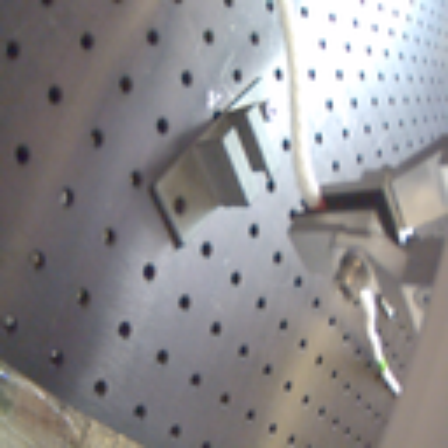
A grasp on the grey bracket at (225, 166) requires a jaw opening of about 4 cm.
